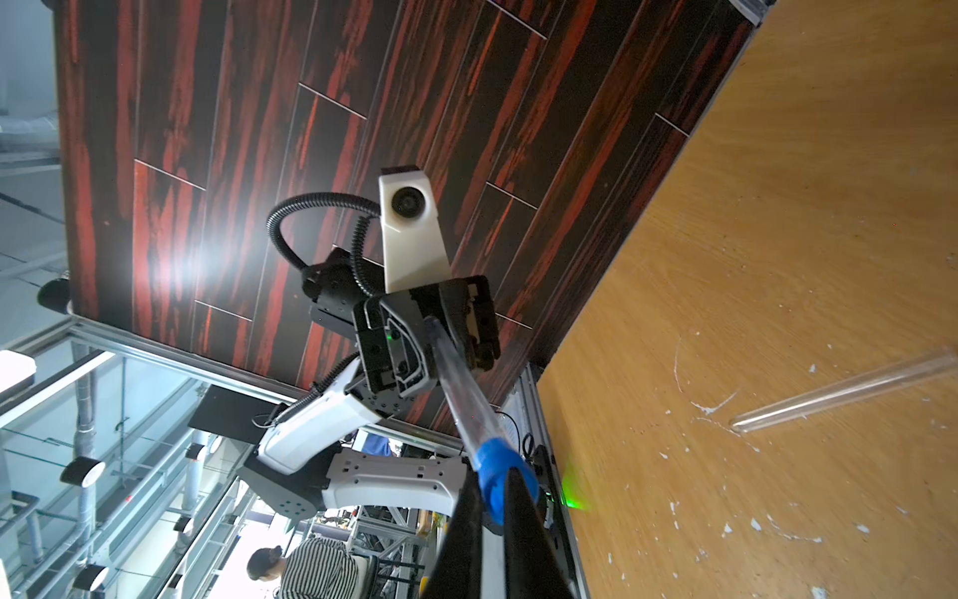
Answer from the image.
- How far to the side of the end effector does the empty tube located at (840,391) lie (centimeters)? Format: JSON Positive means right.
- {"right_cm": 27.3}
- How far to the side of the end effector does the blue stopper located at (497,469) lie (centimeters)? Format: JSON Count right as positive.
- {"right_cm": 0.3}
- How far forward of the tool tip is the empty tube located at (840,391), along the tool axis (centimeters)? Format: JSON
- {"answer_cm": 14.1}
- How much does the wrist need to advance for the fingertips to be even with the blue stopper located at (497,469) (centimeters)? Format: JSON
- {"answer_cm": 0.5}
